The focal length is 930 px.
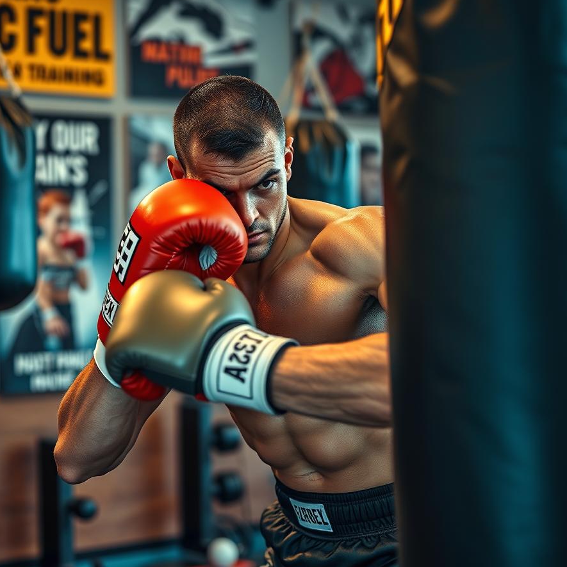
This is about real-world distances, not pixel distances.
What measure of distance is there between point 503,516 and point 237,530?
3793 mm

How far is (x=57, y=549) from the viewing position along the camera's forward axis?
13.3ft

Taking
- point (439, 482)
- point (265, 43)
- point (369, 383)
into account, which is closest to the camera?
point (439, 482)

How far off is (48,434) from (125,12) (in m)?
2.06

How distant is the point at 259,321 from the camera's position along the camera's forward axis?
6.25ft

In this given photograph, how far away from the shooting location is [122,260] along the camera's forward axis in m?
1.48

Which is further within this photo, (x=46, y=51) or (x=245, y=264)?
(x=46, y=51)

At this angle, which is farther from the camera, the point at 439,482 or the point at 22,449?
the point at 22,449

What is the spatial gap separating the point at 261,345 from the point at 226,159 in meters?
0.66

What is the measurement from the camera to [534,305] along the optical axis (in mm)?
851

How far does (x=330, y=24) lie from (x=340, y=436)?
3.81 m

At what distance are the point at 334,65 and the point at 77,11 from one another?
1.50 m

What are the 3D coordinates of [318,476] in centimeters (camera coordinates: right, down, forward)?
(7, 39, 189)

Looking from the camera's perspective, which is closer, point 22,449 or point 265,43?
point 22,449

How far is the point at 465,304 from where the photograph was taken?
2.83 feet

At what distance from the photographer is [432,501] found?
882 mm

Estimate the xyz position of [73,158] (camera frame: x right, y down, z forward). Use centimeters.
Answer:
(-99, -59, 437)

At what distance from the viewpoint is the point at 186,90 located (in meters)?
4.68

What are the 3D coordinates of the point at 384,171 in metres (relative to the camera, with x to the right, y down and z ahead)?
(0.11, -0.12, 0.98)

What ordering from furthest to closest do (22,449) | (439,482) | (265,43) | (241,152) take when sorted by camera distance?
(265,43) > (22,449) > (241,152) > (439,482)

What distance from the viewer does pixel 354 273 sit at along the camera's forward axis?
175 cm

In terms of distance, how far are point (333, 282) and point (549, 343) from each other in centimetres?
95

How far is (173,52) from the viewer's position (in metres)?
4.67
